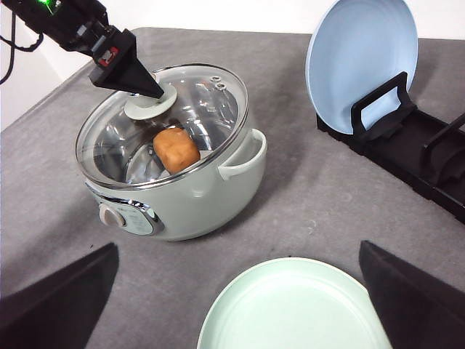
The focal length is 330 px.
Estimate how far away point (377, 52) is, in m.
0.496
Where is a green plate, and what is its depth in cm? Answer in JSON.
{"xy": [286, 303], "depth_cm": 37.2}
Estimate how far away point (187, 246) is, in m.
0.460
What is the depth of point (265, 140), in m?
0.387
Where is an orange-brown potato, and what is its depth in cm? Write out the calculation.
Location: (176, 150)
Endpoints: (160, 158), (191, 139)
Span in the image = sqrt((191 - 160)^2 + (158 - 139)^2) = 36 px
Actual span ≈ 5.2 cm
Distance = focal length * actual span / span in the image = 330 * 5.2 / 36 = 47.7 cm
